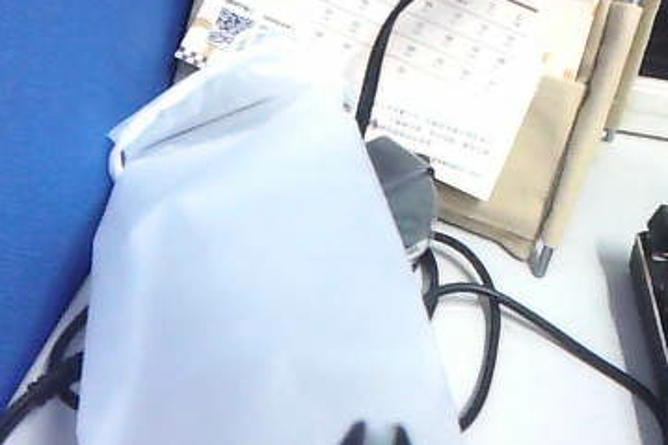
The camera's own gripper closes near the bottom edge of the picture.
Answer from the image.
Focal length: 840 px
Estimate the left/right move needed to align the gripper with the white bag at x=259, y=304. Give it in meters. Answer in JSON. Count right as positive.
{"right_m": -0.049}
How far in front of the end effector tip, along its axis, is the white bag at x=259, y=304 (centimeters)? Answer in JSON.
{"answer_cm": 11.8}
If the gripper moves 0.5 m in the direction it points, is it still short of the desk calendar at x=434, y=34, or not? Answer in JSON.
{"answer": false}
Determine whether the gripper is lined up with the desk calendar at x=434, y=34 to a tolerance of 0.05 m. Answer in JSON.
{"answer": false}
